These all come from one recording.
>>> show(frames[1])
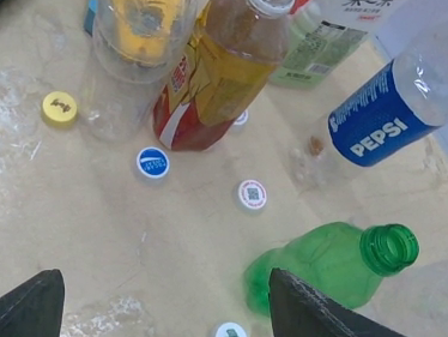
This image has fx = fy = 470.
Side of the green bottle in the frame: right.
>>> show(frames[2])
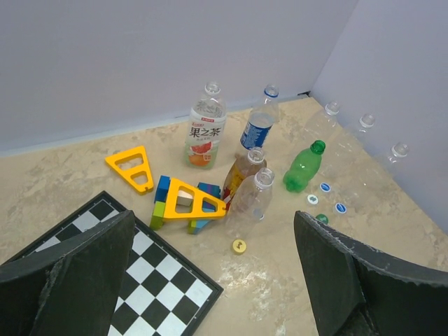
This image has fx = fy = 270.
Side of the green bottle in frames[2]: right.
